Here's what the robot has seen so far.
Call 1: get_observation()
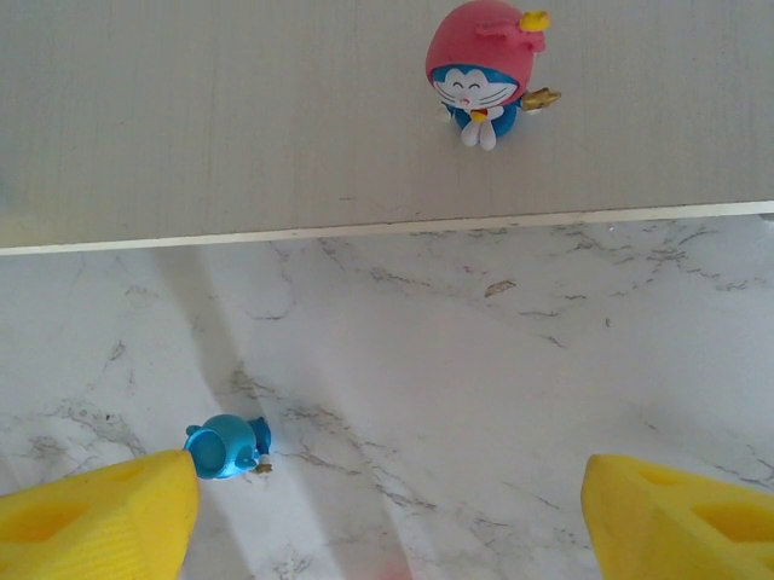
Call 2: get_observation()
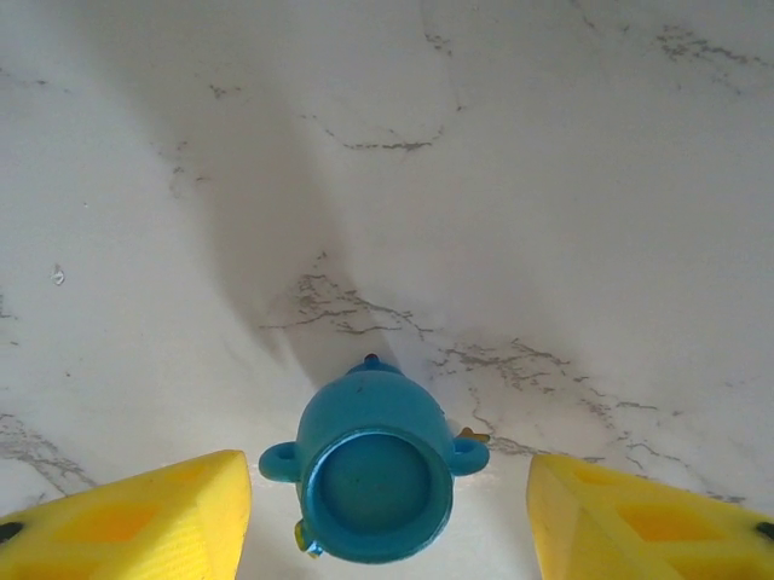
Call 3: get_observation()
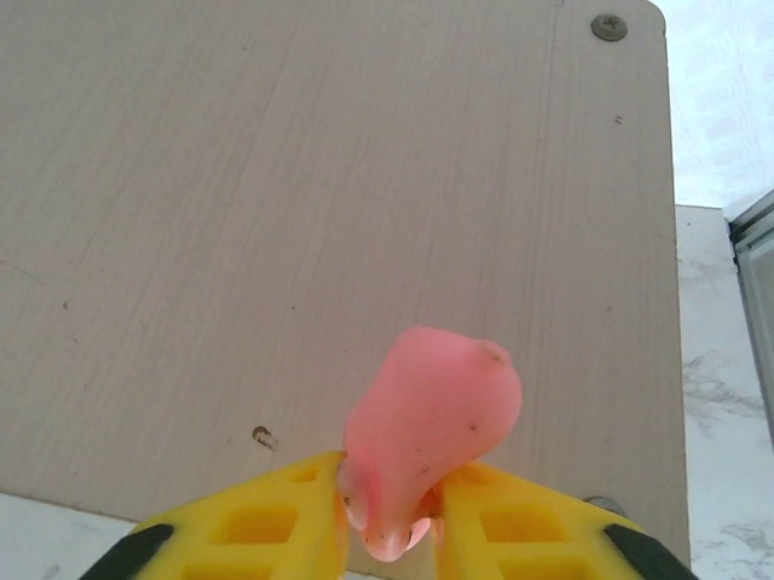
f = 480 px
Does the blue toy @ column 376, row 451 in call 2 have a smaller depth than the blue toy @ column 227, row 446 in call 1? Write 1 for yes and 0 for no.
1
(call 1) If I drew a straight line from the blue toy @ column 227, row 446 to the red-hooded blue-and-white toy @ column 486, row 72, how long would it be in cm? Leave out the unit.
17.8
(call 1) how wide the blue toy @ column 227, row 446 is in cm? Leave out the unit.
2.8
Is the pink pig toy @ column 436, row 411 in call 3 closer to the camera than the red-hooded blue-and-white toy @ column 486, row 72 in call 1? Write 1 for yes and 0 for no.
1
